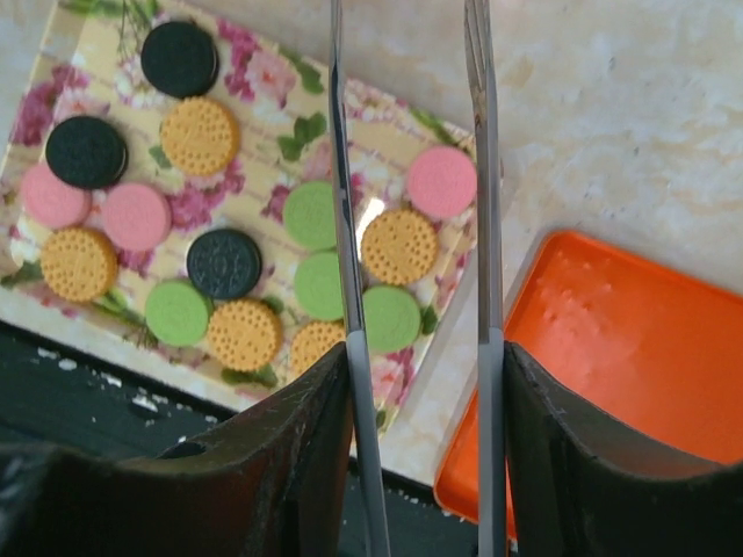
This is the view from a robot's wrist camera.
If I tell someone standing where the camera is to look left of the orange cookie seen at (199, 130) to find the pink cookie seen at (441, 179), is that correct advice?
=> no
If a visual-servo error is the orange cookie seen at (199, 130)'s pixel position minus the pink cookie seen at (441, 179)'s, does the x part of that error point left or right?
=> left
